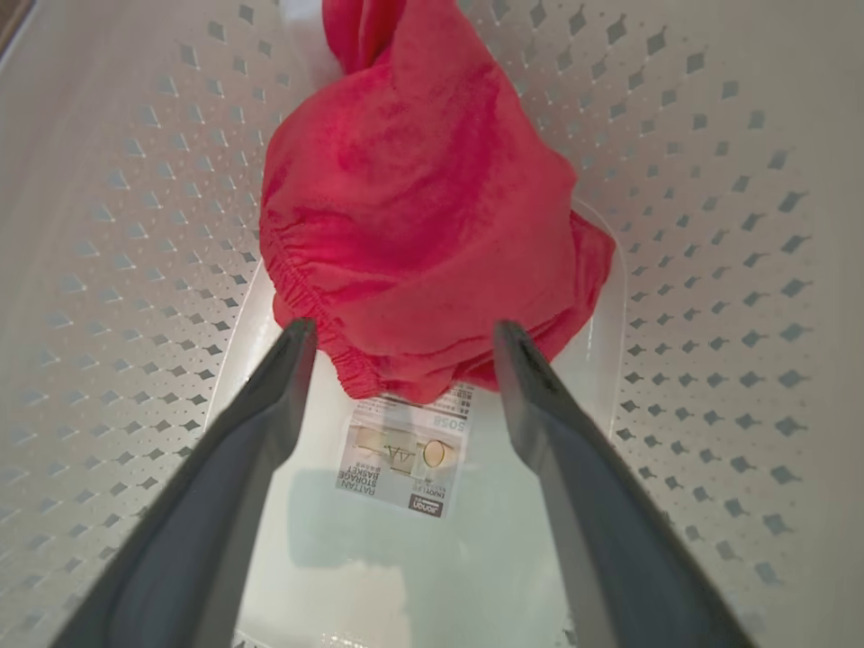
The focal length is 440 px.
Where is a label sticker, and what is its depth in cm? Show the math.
Pixel: (402, 446)
Edge pixels: (349, 423), (462, 456)
Apparent size = √((462 - 349)² + (456 - 423)²) = 118 px
Actual size ≈ 5.9 cm
Distance = focal length × actual size / apparent size = 440 × 5.9 / 118 = 22.0 cm
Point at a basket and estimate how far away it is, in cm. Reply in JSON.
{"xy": [777, 481], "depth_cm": 13.3}
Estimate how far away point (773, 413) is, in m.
0.139
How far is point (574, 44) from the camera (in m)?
0.147
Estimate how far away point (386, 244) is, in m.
0.146
